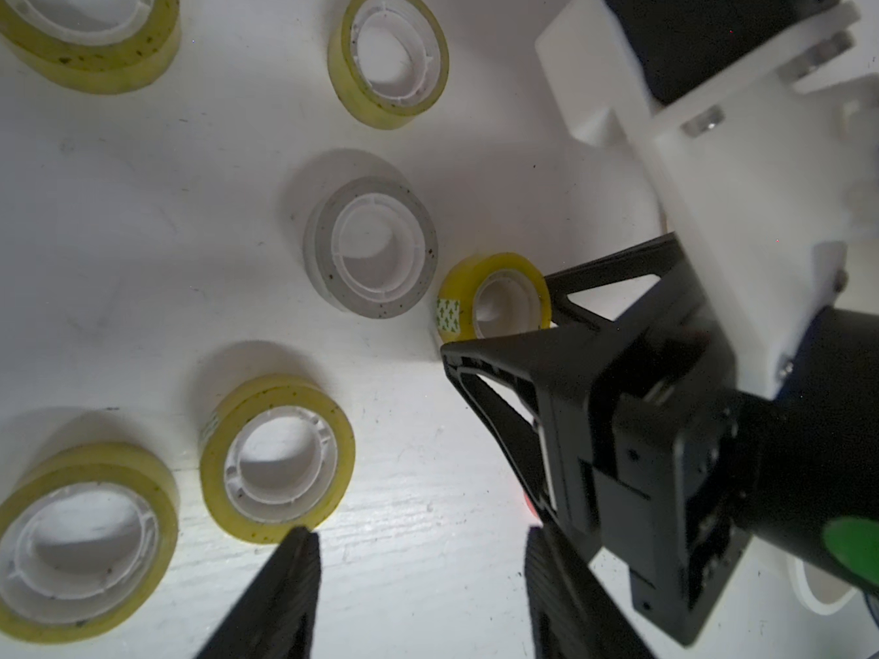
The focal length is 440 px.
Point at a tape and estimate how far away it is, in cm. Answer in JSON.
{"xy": [74, 548], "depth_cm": 13.1}
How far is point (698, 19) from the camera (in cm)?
8.2
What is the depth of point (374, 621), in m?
0.176
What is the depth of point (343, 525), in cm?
16.9
